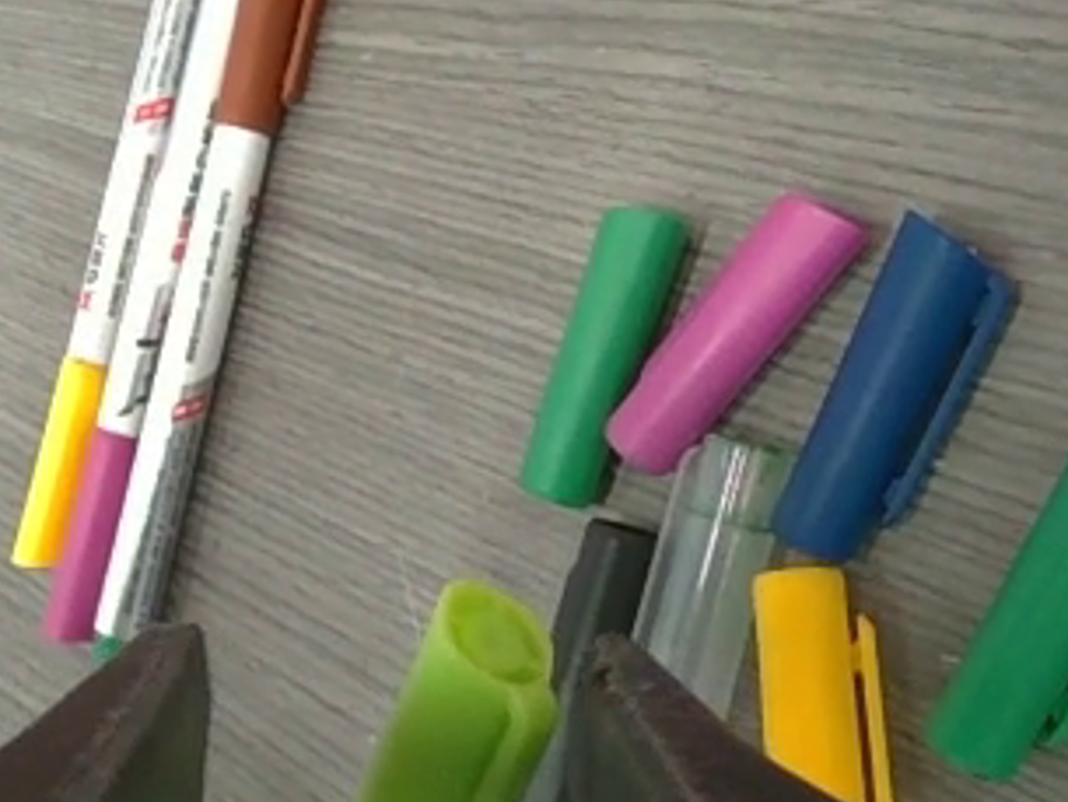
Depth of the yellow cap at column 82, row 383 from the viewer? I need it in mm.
281 mm
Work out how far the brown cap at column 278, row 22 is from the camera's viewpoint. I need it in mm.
257 mm
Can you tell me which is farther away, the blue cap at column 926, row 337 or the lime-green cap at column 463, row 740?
The blue cap
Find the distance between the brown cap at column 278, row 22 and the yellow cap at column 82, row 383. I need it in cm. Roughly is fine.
7 cm
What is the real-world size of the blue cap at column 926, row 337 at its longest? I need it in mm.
40 mm
